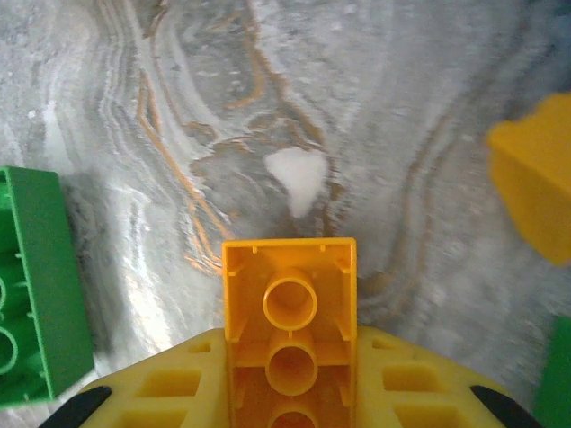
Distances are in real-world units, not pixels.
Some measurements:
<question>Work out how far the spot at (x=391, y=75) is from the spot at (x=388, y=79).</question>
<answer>0.2 centimetres</answer>
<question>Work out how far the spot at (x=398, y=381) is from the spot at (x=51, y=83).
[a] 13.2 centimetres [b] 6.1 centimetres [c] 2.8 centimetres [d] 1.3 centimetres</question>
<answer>a</answer>
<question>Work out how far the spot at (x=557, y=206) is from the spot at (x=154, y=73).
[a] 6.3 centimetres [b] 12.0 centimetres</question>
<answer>b</answer>
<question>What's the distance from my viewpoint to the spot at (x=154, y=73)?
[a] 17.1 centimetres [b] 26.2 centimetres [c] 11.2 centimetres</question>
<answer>c</answer>
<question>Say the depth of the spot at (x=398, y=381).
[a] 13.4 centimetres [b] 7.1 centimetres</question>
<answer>b</answer>
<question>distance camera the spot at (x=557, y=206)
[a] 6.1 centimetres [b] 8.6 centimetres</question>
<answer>b</answer>
